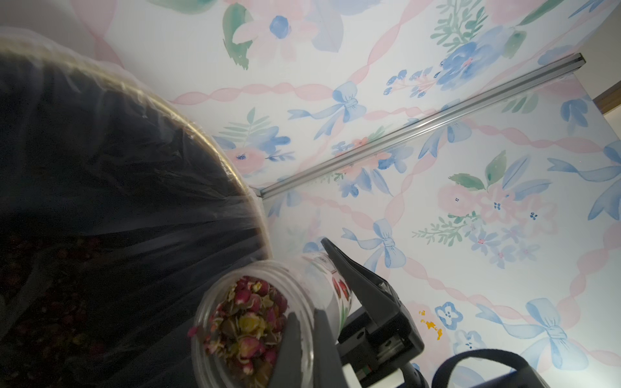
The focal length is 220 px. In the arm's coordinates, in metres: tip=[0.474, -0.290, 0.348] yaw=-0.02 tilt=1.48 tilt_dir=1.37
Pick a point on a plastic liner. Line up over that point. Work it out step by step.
Plastic liner: at (111, 168)
Spot straight below the gripper: (246, 335)
Offset right in the picture ≈ -0.078 m
Offset up in the picture ≈ 0.106 m
Picture right, in the arm's axes = (cos(yaw), sin(yaw)) = (cos(-0.02), sin(-0.02)) = (1.000, -0.020)
Picture up, in the arm's axes = (-sin(yaw), cos(yaw)) = (0.020, 1.000)
Move = offset right × picture right + offset up × picture up = -0.078 × (1.000, -0.020) + 0.106 × (0.020, 1.000) = (-0.076, 0.108) m
Goal = tip + move = (0.474, -0.290) + (-0.076, 0.108) = (0.398, -0.182) m
Length of the move = √((-0.076)² + 0.108²) = 0.132 m
Lined up before moving (within 0.02 m)? 0.132 ≥ 0.02, so no
